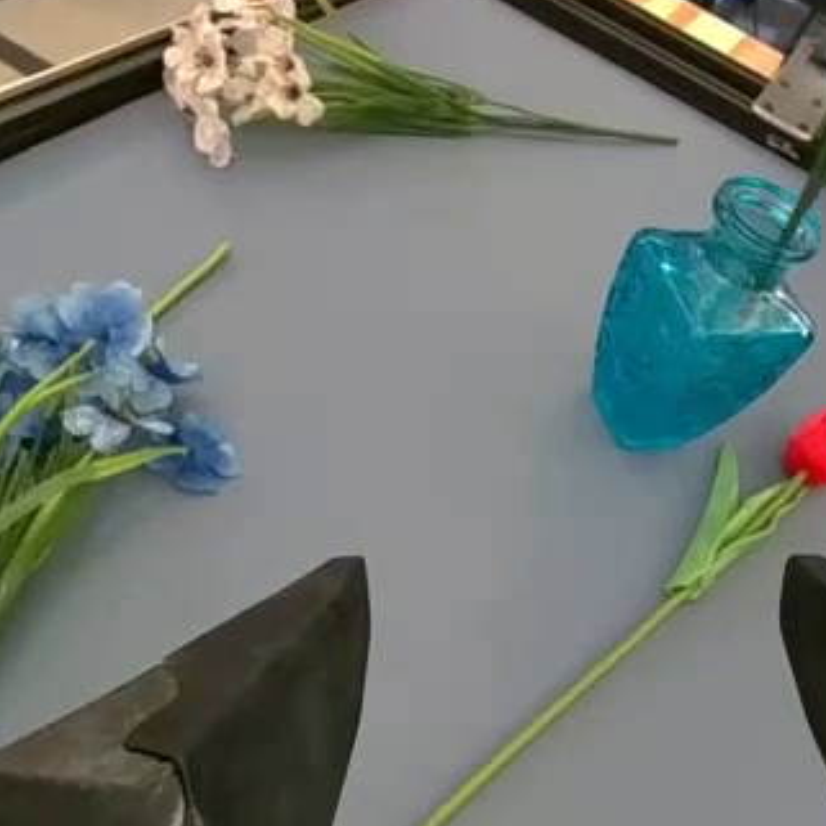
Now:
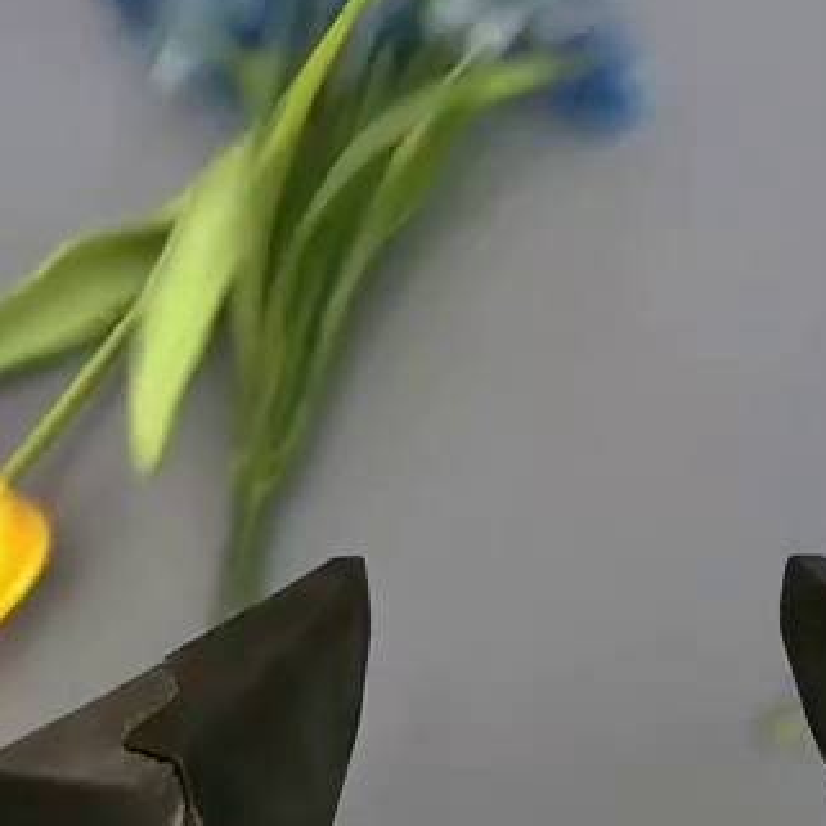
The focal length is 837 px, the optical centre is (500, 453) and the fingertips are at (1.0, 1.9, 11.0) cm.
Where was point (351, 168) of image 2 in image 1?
[1, 527]
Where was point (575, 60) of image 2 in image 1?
[175, 448]
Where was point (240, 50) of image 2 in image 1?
out of view
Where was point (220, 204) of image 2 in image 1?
out of view
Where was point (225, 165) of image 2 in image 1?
out of view
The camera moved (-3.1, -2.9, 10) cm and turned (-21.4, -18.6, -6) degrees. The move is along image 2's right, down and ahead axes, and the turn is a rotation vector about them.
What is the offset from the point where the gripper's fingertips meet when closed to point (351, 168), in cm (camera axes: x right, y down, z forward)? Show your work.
Match in image 1: (1, 527)
Lens distortion: small, but the parallax is too slight for a reliable depth
Depth ~ 18.0 cm
Right of the camera = (x - centre x) * depth / focal length = (351 - 500) * 18.0 / 837 = -3.2 cm
Down from the camera = (y - centre y) * depth / focal length = (168 - 453) * 18.0 / 837 = -6.1 cm
Offset = (right, down, depth) - fingertips = (-3.2, -6.1, 18.0) - (1.0, 1.9, 11.0) = (-4.2, -8.0, 7.0) cm
If I closed now, would that point be between the fingertips? no
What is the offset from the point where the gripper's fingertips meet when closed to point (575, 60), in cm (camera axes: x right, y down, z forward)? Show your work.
Match in image 1: (175, 448)
Lens distortion: small
Corrected for the turn = (175, 448) rotated by (21.4, 18.6, 6) degrees = (470, 108)
Shift in x = 470 - 575 = -105 px
Pixels from centre = 470 - 500 = -30 px
Depth = (focal length * move right - pixels from centre * move ahead) / shift = (837 * (-3.1) - (-30) * 10) / (-105) = (-2594.7 - (-300)) / (-105) = -2294.7 / (-105) = 21.9 cm
Right of the camera = (x - centre x) * depth / focal length = (575 - 500) * 21.9 / 837 = 2.0 cm
Down from the camera = (y - centre y) * depth / focal length = (60 - 453) * 21.9 / 837 = -10.3 cm
Offset = (right, down, depth) - fingertips = (2.0, -10.3, 21.9) - (1.0, 1.9, 11.0) = (1.0, -12.2, 10.9) cm
If I closed now, would that point be between the fingertips? no
